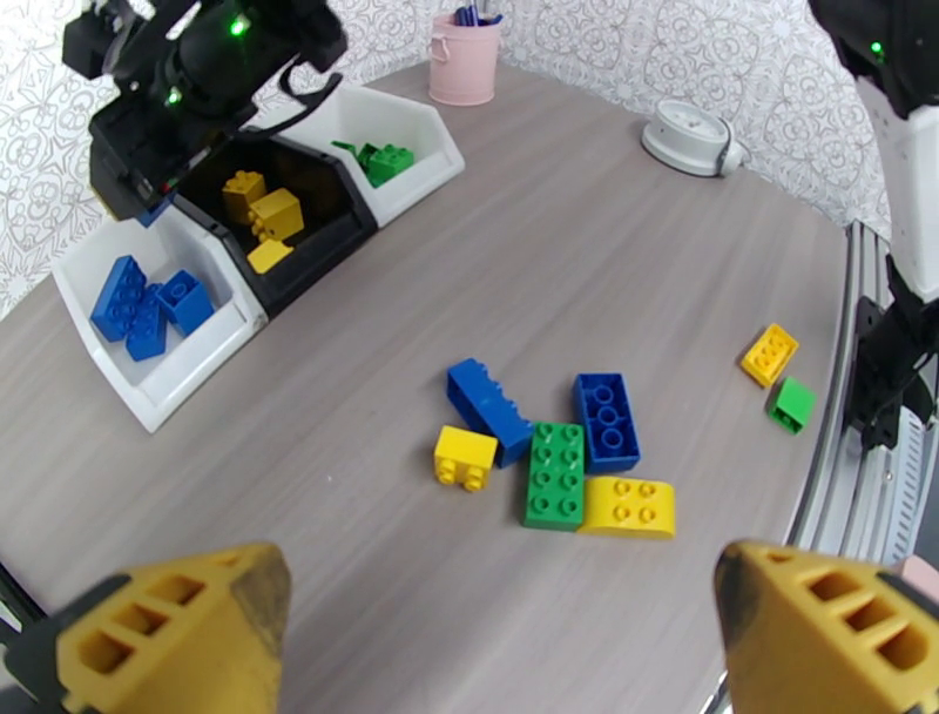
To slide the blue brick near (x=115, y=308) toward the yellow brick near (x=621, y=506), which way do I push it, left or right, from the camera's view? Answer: right
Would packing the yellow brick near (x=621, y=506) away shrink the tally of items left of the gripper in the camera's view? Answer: no
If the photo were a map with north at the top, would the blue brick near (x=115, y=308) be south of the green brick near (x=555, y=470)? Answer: no
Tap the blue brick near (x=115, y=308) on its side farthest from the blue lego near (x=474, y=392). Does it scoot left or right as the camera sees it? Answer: right
